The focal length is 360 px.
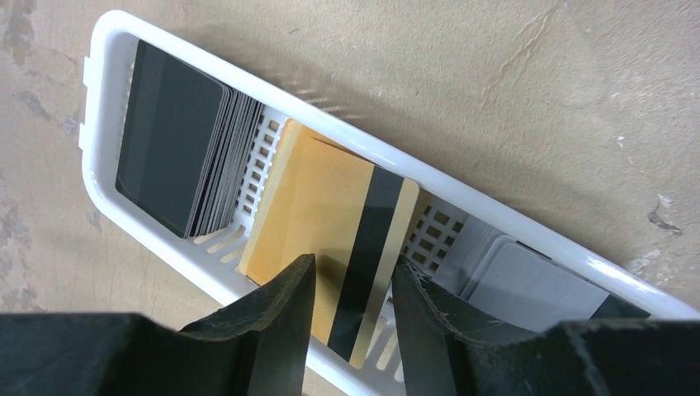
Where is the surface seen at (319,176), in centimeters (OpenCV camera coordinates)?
(-1.5, -1.0, 14.1)

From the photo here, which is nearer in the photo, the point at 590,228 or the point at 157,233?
the point at 590,228

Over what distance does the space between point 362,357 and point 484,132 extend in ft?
0.351

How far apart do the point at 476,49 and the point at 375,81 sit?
44 mm

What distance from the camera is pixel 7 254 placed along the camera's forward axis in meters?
0.334

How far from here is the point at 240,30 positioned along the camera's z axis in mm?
181

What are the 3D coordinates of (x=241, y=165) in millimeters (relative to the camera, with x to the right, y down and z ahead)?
(-61, -20, 189)

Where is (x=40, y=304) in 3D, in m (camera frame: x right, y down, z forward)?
(-0.300, 0.096, 0.336)

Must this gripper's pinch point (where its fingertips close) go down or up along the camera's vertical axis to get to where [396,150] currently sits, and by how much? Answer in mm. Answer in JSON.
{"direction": "up", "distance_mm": 44}

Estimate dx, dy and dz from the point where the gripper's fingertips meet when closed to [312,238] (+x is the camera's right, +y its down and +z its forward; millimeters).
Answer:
(-16, -11, 1)

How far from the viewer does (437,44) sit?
14.8 centimetres

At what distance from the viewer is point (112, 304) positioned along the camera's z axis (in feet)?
0.945

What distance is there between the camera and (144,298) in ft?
0.884

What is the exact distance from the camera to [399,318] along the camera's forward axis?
0.120 metres

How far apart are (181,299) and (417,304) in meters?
0.219

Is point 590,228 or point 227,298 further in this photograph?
point 227,298

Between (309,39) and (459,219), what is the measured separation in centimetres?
10.8

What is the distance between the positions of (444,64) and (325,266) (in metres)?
0.097

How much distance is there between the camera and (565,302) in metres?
0.120

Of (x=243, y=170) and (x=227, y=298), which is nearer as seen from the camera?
(x=227, y=298)

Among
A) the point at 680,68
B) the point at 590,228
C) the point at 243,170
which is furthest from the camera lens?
the point at 243,170

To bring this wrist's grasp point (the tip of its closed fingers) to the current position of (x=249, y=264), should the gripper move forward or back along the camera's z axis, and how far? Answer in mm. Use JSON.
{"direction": "forward", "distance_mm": 26}

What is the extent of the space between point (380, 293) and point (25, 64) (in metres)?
0.303

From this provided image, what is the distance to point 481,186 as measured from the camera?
155 mm

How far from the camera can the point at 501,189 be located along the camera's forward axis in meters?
0.152

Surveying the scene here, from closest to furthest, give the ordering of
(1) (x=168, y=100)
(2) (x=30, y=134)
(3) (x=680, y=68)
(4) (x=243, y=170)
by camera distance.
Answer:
(3) (x=680, y=68) < (1) (x=168, y=100) < (4) (x=243, y=170) < (2) (x=30, y=134)

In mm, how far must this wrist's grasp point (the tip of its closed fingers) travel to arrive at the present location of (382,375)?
56
